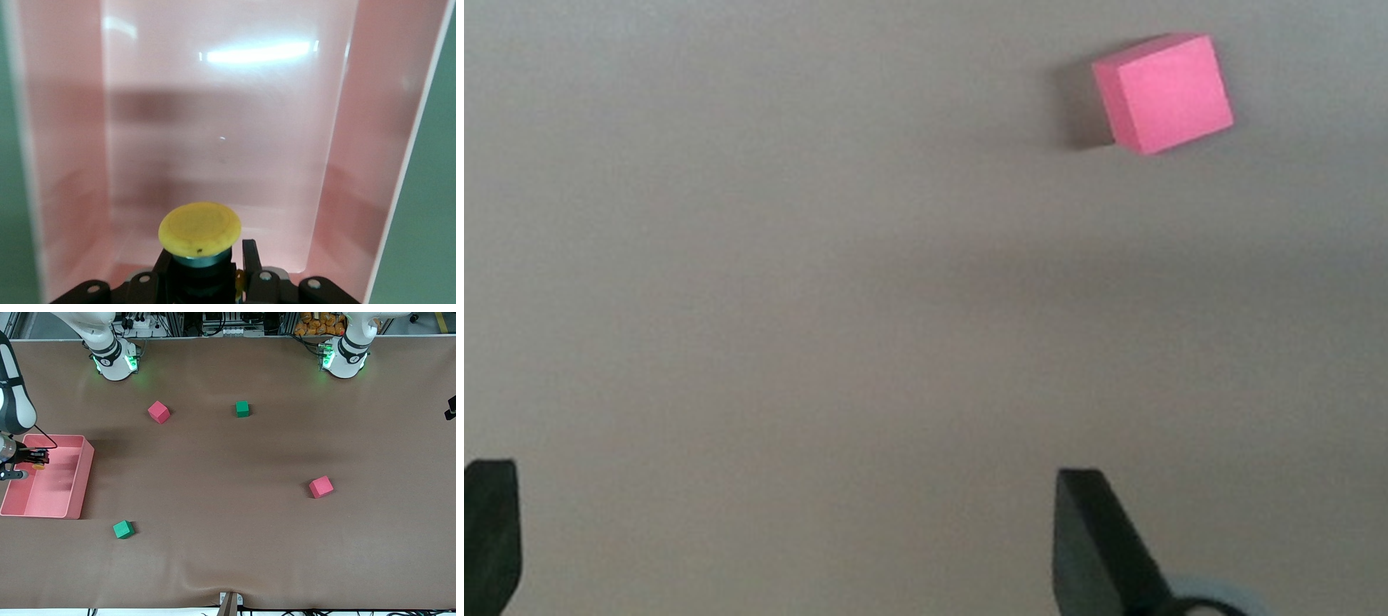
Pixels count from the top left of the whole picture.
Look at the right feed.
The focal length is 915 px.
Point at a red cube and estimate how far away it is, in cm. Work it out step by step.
Position in the image: (1166, 92)
Edges: (1110, 110), (1220, 75)
Span in pixels = sqrt((1220 - 1110)^2 + (110 - 75)^2) = 115 px
True span ≈ 6.9 cm
Distance from the camera = focal length * true span / span in pixels = 915 * 6.9 / 115 = 54.9 cm
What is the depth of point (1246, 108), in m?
0.621
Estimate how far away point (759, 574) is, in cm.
68.5
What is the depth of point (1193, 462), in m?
0.664
